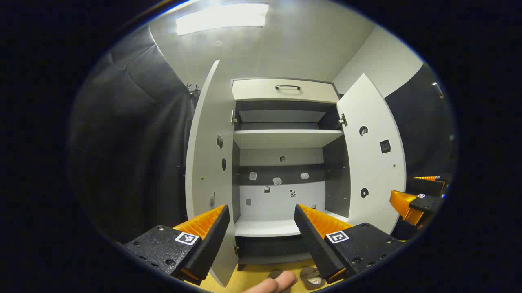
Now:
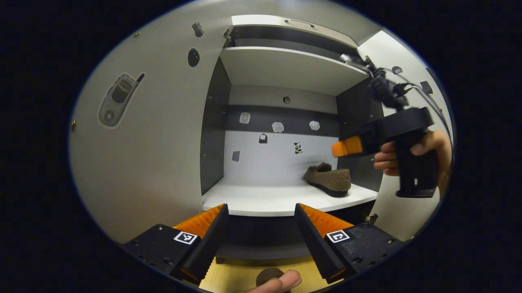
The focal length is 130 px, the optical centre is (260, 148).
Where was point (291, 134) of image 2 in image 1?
[287, 184]
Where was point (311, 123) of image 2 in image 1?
[302, 175]
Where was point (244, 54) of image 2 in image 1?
[248, 135]
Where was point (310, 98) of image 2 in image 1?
[300, 154]
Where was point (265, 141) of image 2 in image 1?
[268, 191]
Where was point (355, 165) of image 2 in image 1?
[335, 201]
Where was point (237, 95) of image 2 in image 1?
[246, 158]
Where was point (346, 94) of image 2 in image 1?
[329, 147]
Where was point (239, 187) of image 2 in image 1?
[253, 222]
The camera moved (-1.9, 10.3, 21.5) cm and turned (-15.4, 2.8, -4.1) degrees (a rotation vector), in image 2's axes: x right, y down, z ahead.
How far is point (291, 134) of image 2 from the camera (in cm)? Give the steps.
Same point in image 1: (287, 184)
Lens distortion: too large to triangulate
Estimated depth ≈ 48.6 cm
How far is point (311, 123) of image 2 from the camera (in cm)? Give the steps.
Same point in image 1: (302, 175)
Lens distortion: too large to triangulate
Estimated depth ≈ 48.7 cm
